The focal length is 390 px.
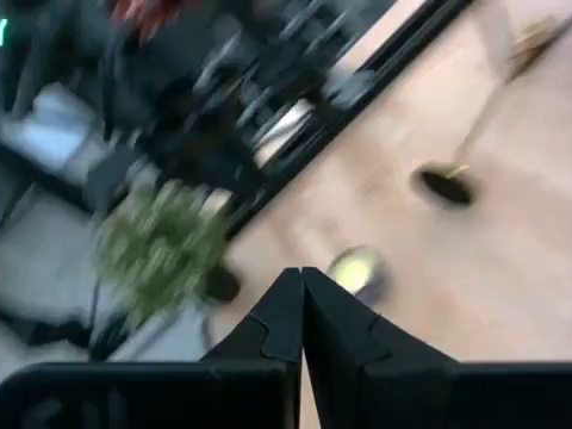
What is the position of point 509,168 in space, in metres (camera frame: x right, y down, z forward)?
(0.234, -0.048, 0.419)

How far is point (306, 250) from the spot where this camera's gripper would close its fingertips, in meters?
0.440

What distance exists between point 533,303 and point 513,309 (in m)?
0.016

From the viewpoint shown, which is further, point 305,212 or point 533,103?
point 305,212

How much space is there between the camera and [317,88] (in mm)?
616

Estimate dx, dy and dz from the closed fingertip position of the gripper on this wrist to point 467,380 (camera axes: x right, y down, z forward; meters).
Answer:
(0.013, -0.005, -0.074)

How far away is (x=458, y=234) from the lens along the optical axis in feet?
1.364

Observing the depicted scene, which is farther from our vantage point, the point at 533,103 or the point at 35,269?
the point at 35,269

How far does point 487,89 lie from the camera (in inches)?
19.62

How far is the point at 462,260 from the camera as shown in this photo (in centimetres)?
39.6

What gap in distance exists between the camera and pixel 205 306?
0.623 meters

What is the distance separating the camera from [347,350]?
63 millimetres

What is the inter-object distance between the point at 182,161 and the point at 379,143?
363mm

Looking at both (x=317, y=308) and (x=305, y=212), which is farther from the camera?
(x=305, y=212)

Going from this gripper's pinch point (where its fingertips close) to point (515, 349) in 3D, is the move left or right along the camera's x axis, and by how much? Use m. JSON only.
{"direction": "right", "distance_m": 0.184}

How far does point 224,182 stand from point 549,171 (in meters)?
0.319

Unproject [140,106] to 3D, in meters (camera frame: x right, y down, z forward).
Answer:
(-0.108, -0.079, 0.277)

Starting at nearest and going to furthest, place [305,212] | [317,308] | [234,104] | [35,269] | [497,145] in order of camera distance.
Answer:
[317,308]
[234,104]
[497,145]
[305,212]
[35,269]

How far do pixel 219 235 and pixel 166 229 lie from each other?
0.240 feet

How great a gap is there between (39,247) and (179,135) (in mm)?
4915

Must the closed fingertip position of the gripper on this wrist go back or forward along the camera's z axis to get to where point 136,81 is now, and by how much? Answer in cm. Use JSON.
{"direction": "forward", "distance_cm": 16.3}

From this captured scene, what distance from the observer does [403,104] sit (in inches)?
23.17

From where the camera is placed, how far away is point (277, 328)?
69 mm

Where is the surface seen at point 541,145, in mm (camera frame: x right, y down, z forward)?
(262, -70, 411)

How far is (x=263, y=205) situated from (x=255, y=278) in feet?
0.474

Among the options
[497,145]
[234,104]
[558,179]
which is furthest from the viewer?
[497,145]

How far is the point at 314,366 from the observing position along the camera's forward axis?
88 mm
